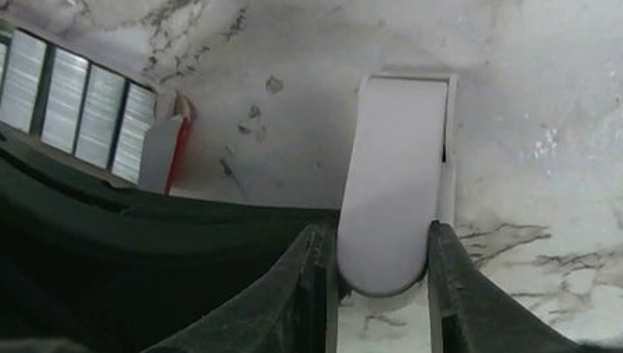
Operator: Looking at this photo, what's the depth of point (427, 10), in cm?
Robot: Roughly 17.6 centimetres from the viewpoint.
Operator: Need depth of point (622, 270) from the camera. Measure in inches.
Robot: Estimated at 7.3 inches.
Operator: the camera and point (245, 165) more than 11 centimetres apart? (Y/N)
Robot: Y
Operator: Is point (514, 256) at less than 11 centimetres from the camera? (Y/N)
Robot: N
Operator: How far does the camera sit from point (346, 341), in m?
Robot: 0.226 metres.
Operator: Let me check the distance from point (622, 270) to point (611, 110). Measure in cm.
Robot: I get 5.5 centimetres.
